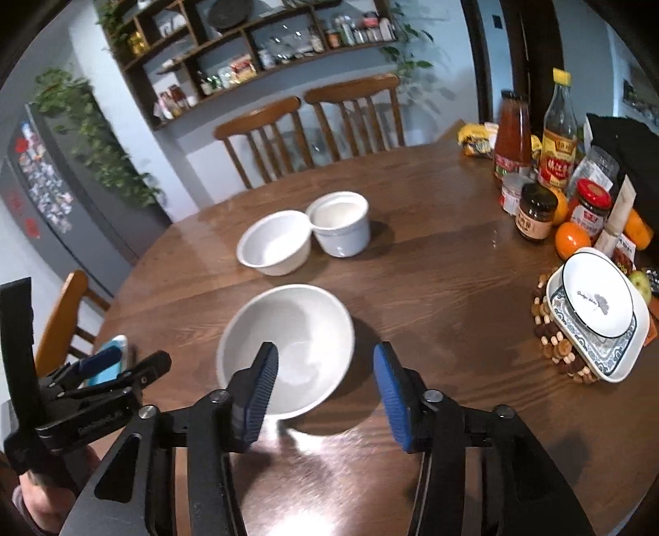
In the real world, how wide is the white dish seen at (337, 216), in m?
0.071m.

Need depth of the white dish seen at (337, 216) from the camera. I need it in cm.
35.1cm.

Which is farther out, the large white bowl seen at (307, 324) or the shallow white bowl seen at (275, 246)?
The shallow white bowl.

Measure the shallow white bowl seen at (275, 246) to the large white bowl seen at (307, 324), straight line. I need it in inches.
6.9in.

